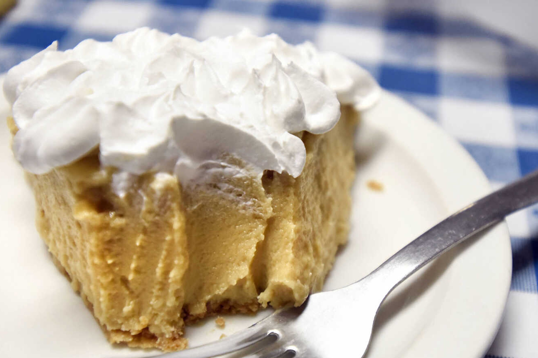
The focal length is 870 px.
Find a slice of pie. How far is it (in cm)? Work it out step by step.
Location: (187, 174)
Endpoints: (28, 176), (353, 169)
Span in the image = sqrt((353 - 28)**2 + (176 - 169)**2) = 325 px
True span ~ 8.2 cm
Distance = focal length * true span / span in the image = 870 * 8.2 / 325 = 22.0 cm
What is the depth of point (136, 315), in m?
0.22
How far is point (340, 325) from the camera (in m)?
0.21
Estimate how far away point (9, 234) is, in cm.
24.9
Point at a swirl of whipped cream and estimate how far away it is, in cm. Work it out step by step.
Location: (178, 100)
Endpoints: (14, 108), (378, 93)
Span in the image = sqrt((378 - 14)**2 + (108 - 93)**2) = 364 px
True span ~ 9.0 cm
Distance = focal length * true span / span in the image = 870 * 9.0 / 364 = 21.5 cm
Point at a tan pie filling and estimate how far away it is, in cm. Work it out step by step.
Location: (197, 238)
Endpoints: (54, 262), (348, 212)
Span in the image = sqrt((348 - 54)**2 + (262 - 212)**2) = 298 px
True span ~ 7.6 cm
Distance = focal length * true span / span in the image = 870 * 7.6 / 298 = 22.2 cm
